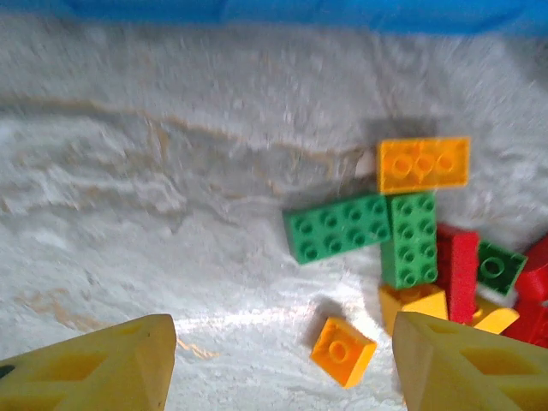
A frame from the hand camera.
For the jaws to reach the blue bin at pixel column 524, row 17, they need to travel 5.1 in right, 3.4 in up and 5.4 in forward.
Aligning the claw with the hollow square orange brick at pixel column 343, row 351 in the tool frame takes 1.6 in right and 4.3 in down.
The hollow square orange brick at pixel column 343, row 351 is at a depth of 8.6 in.
